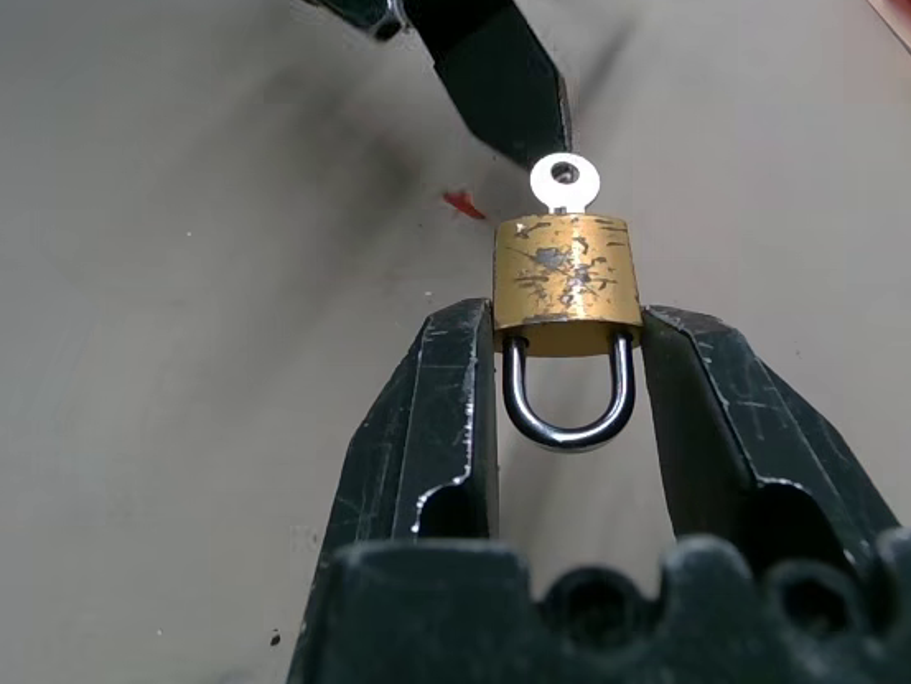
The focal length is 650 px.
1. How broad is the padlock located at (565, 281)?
2.3 cm
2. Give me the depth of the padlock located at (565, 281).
10.1 cm
